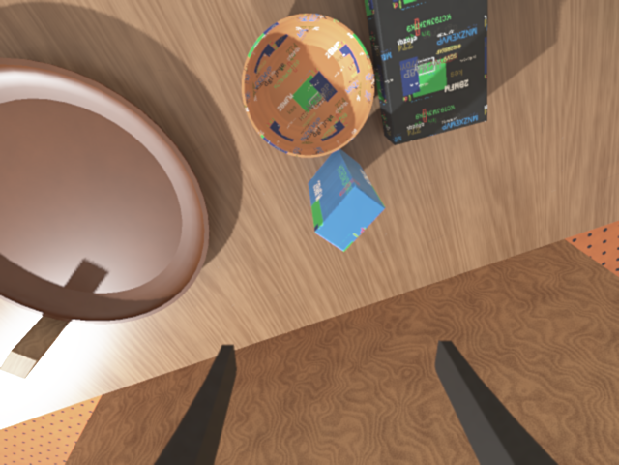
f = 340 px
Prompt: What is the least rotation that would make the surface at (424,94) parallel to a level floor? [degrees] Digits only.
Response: 0

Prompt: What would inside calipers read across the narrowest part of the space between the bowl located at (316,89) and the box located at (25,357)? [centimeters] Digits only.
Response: 29.6

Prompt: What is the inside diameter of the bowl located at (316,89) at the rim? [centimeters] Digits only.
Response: 9.0

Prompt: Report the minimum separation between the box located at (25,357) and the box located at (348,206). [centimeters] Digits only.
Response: 29.7

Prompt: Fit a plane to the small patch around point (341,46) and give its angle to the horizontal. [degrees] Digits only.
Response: 48

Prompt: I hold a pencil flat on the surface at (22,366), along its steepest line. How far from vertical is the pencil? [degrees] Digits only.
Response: 90

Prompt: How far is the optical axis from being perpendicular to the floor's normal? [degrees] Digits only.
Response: 61

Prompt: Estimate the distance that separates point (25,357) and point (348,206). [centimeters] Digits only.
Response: 33.2

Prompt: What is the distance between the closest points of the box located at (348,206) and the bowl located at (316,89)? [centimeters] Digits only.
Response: 0.7

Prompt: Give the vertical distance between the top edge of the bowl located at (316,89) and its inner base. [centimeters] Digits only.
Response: 2.8

